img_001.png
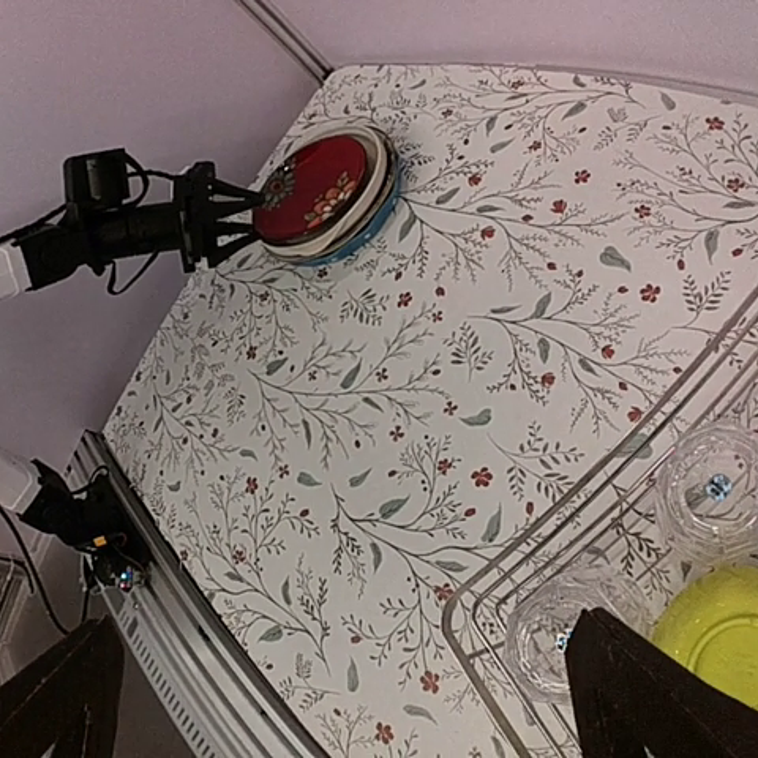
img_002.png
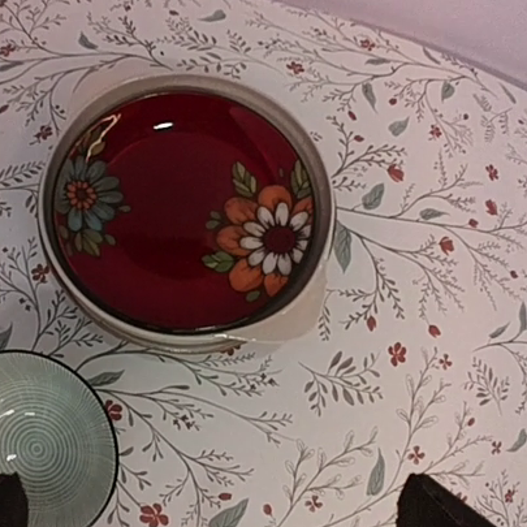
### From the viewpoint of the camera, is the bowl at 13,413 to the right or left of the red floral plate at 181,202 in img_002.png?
left

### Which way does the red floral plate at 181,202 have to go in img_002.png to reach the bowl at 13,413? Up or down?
down

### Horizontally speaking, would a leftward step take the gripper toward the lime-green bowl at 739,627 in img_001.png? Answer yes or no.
no

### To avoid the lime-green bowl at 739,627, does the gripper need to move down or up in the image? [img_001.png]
up

